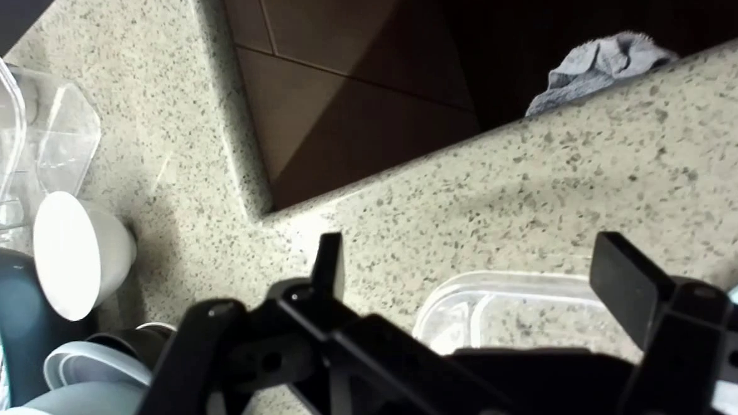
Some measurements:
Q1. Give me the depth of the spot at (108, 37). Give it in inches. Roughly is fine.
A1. 19 in.

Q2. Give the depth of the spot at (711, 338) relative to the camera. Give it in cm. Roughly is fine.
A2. 9 cm.

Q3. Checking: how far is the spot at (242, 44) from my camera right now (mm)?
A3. 466 mm.

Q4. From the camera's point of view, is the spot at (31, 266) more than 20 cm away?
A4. Yes.

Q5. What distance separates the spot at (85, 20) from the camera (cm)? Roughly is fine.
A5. 51 cm.

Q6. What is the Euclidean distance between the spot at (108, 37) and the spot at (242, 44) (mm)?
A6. 150 mm.

